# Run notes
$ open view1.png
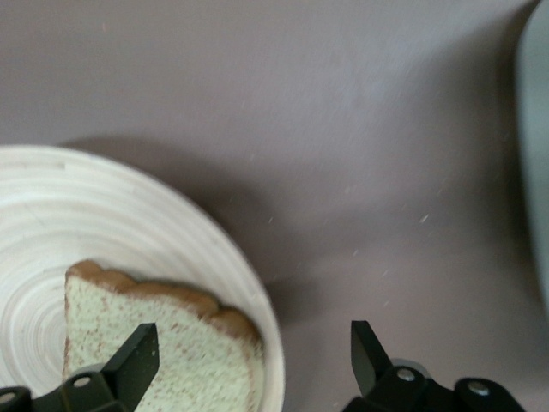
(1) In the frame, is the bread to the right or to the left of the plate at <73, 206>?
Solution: Right
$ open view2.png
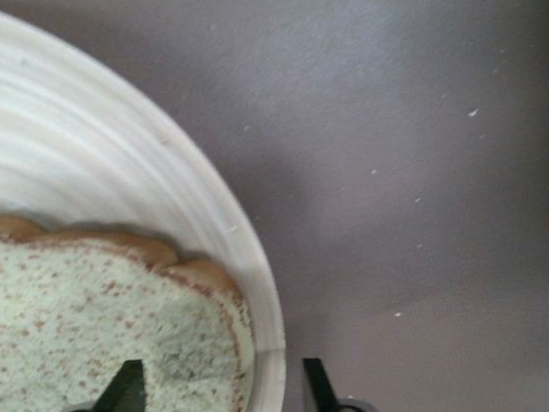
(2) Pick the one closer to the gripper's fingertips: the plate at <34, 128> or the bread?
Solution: The bread
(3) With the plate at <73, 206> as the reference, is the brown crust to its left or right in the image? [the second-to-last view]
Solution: Right
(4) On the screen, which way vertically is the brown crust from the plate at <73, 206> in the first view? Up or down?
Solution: Down
